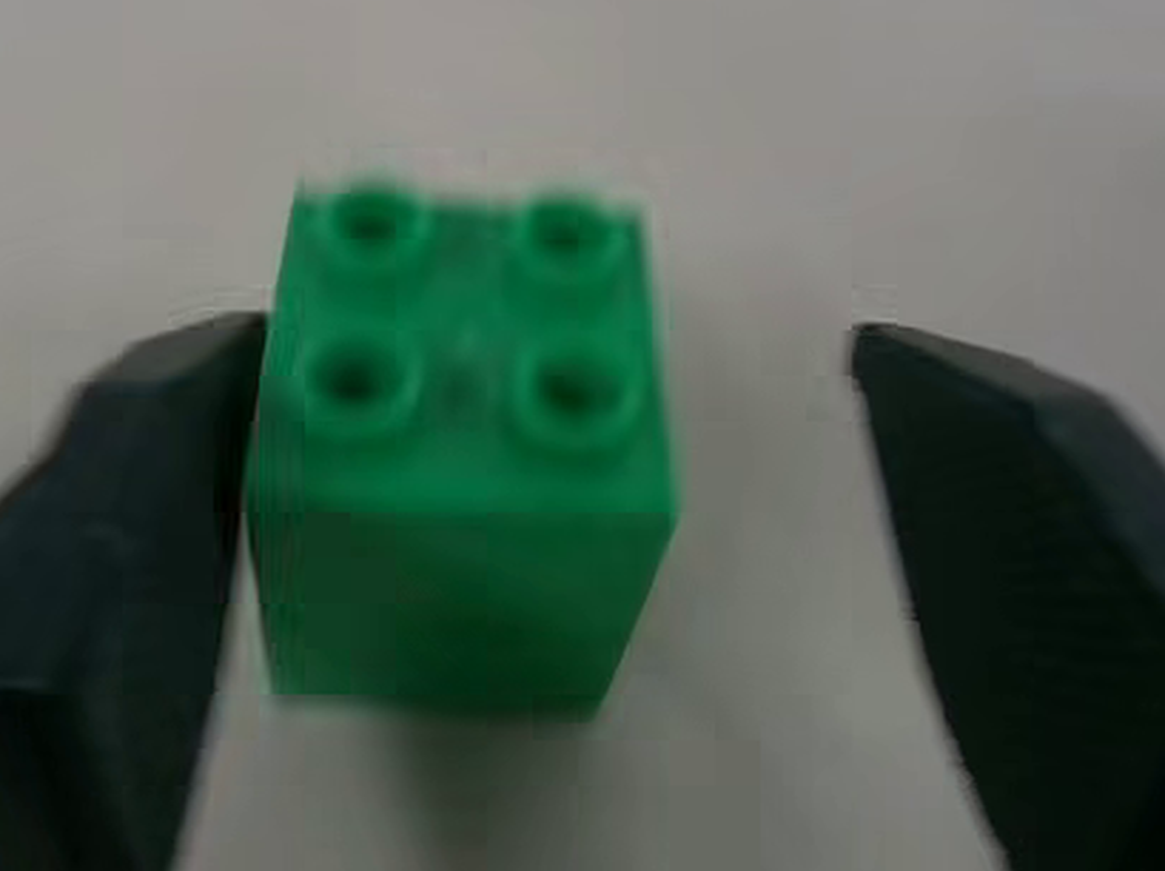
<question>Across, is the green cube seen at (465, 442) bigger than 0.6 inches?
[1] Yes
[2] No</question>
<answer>1</answer>
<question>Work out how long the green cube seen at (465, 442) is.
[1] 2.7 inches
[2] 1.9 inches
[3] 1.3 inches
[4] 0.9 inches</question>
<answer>2</answer>
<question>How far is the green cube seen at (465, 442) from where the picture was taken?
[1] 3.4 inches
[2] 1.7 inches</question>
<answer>1</answer>
